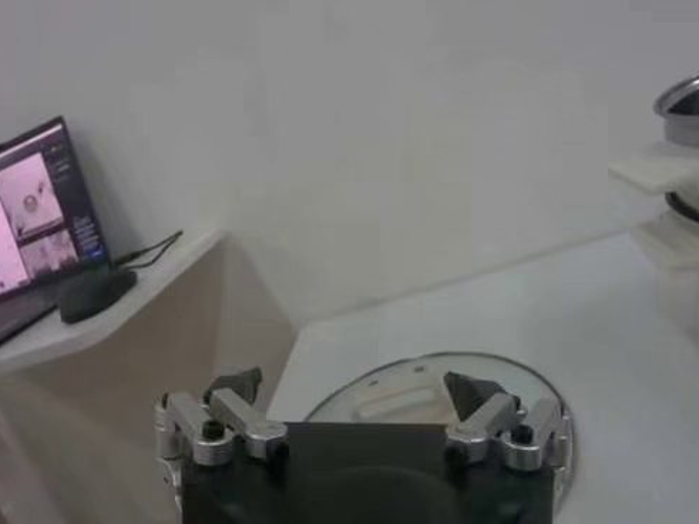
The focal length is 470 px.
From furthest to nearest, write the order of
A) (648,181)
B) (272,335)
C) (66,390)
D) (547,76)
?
(66,390)
(272,335)
(547,76)
(648,181)

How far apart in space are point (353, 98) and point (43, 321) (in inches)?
19.41

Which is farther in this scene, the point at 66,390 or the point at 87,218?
the point at 66,390

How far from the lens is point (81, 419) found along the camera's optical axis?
92.2 cm

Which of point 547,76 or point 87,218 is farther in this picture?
point 87,218

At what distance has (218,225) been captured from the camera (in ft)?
2.448

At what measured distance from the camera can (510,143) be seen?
647mm

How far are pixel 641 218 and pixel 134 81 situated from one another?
2.478ft

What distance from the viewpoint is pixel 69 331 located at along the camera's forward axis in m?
0.474

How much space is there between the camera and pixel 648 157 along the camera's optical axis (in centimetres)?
33.3

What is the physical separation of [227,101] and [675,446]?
64.7 centimetres

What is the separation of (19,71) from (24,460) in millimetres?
804

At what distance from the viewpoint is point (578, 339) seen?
0.495 metres

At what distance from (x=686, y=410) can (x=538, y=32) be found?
46.5 cm

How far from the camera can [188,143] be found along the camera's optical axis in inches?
27.79

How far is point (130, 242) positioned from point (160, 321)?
0.148 meters

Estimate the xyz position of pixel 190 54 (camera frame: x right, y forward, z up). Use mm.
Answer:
(-228, 659, 295)

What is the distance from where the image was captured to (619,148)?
63.2 cm

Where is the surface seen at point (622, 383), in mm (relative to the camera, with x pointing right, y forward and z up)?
(241, 417, -108)

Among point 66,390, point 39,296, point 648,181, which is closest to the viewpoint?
point 648,181

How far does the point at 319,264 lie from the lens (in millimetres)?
747

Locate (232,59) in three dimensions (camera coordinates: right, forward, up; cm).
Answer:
(-16.5, 65.4, 28.6)
